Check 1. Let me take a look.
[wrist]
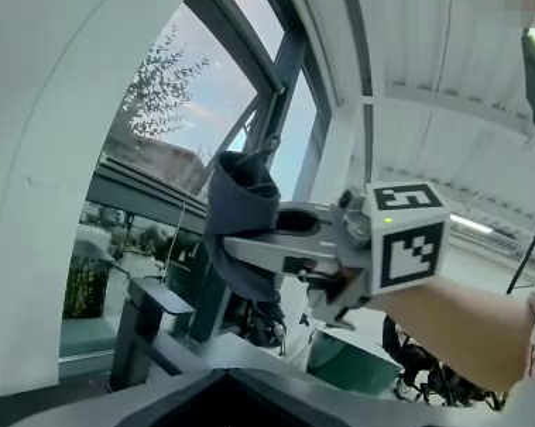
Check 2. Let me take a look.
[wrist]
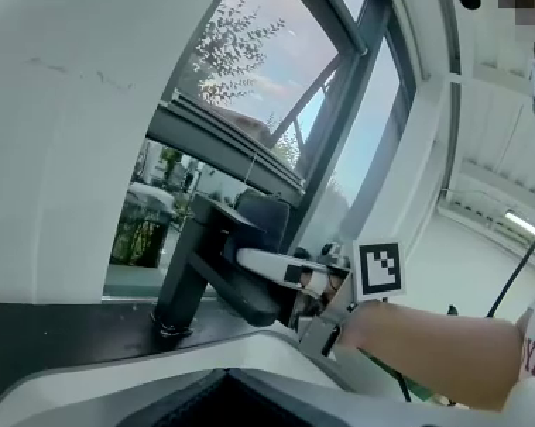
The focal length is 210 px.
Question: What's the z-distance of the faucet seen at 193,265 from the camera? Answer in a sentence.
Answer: That's 21.8 cm.

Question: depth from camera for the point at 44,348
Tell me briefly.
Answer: Roughly 10.6 cm.

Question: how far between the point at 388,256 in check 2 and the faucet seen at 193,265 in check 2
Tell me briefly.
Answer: Around 21.4 cm.

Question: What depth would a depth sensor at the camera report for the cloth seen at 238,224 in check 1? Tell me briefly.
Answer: Estimated at 17.9 cm.

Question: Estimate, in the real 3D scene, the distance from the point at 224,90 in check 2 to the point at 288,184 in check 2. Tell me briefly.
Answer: Close to 43.2 cm.

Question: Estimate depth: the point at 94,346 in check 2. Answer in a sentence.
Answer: It's about 14.7 cm away.

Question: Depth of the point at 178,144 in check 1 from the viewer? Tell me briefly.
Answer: 72.6 cm from the camera.

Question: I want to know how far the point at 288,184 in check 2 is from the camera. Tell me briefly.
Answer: About 91.0 cm.

